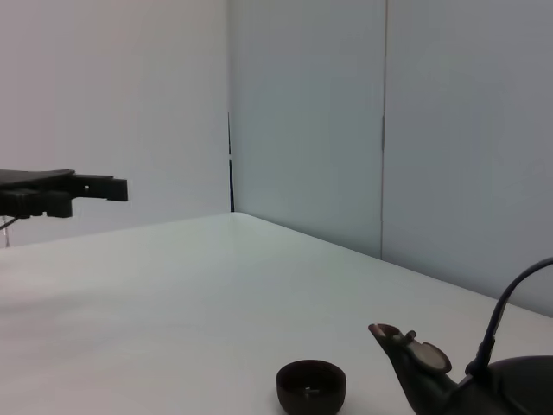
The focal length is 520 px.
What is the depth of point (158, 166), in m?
0.93
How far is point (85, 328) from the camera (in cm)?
52.5
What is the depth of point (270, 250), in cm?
78.3
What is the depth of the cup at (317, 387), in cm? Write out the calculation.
Real span ≈ 4.9 cm
Opposite edges: (276, 387), (345, 387)
Span in the image = 345 − 276 = 69 px
Depth = focal length × real span / span in the image = 520 × 4.9 / 69 = 36.9 cm
